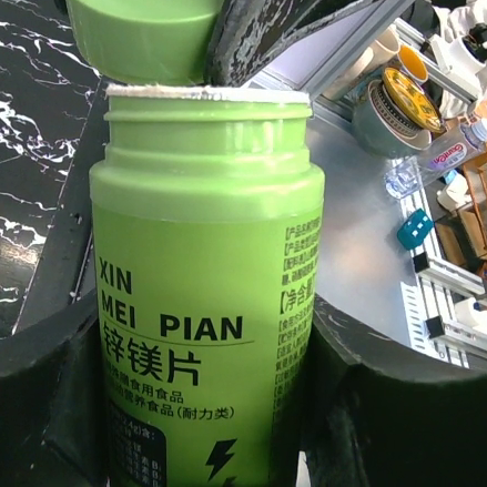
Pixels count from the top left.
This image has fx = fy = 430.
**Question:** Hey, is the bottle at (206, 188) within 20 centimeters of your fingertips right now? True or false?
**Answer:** True

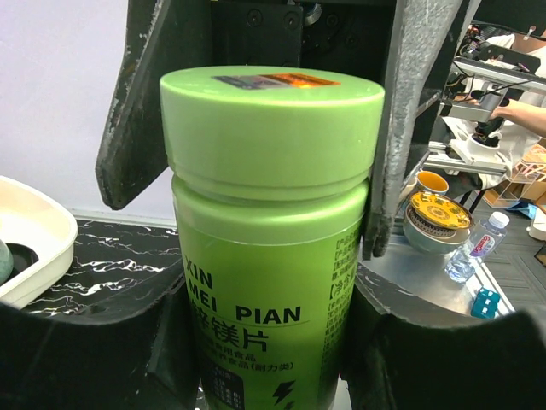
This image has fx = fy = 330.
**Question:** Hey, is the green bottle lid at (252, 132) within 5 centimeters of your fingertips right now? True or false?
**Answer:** False

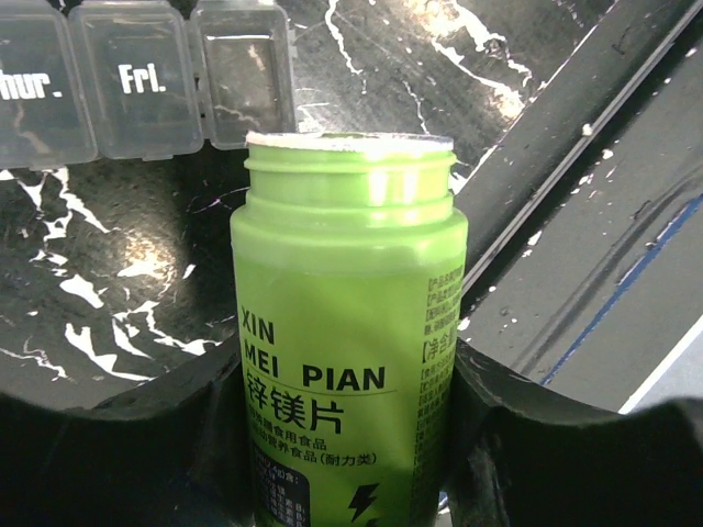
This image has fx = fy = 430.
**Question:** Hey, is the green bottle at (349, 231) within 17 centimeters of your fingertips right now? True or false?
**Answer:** True

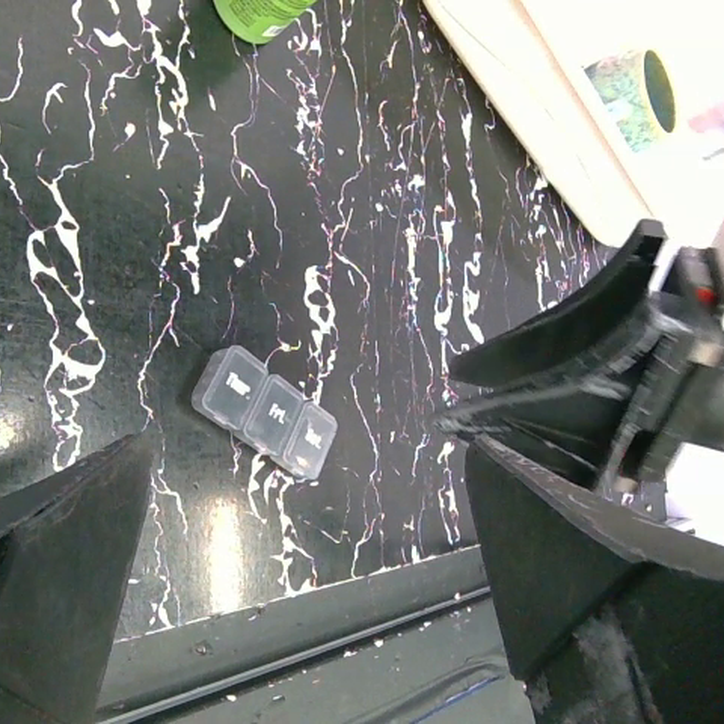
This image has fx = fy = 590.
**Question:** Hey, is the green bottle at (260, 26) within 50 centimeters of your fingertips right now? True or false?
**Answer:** True

